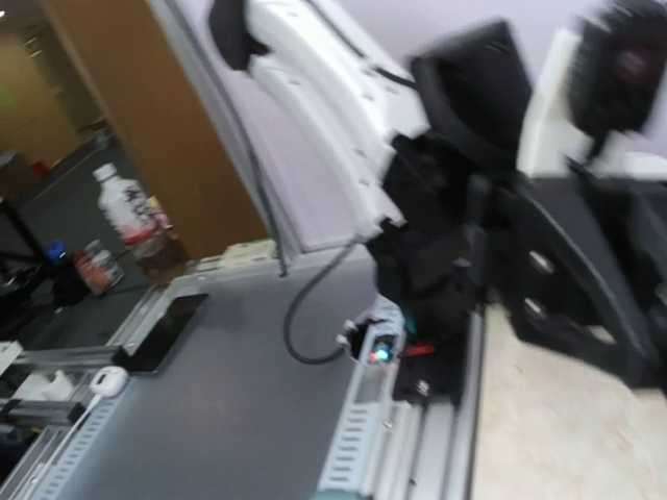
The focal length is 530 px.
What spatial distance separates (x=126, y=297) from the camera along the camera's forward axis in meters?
2.887

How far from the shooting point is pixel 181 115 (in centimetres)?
141.4

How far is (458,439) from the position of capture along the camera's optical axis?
0.432 m

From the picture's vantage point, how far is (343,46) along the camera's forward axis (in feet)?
1.233

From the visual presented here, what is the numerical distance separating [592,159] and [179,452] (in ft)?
1.647

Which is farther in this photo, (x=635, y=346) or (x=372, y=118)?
(x=372, y=118)

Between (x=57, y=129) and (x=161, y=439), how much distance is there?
6.405 metres

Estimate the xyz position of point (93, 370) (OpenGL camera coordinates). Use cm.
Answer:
(-34.9, -17.8, -74.0)

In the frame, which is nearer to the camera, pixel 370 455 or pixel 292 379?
pixel 370 455

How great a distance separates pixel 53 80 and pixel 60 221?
2.640m

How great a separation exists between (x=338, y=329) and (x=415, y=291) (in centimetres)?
17.0

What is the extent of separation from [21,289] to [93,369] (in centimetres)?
291.7

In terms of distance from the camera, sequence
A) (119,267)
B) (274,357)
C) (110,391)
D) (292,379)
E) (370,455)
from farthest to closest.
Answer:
1. (119,267)
2. (110,391)
3. (274,357)
4. (292,379)
5. (370,455)

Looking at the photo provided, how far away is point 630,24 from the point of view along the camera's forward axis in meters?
0.162

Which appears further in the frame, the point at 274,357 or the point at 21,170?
the point at 21,170

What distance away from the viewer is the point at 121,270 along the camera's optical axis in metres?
3.219

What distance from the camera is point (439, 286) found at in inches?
19.75

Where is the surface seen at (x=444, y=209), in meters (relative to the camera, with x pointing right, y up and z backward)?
(0.074, 0.026, -0.333)

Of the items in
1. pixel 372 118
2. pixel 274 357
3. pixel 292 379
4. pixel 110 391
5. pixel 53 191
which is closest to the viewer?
pixel 372 118

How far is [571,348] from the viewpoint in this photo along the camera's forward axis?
7.45 inches

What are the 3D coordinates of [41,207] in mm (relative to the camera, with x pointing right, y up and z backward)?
(-2905, 430, -4981)

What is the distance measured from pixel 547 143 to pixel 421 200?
13.1cm

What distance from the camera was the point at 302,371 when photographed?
0.584 metres
